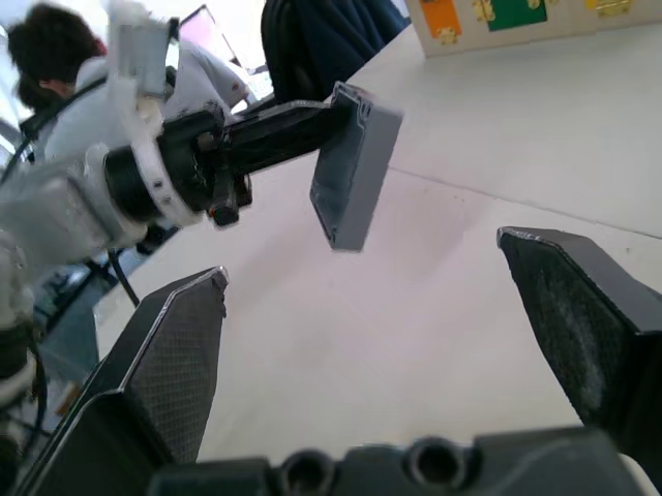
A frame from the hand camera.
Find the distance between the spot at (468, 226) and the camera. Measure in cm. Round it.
33
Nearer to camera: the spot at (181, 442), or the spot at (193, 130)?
spot at (181, 442)
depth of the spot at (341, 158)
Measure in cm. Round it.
20
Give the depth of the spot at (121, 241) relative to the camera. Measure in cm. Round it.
23
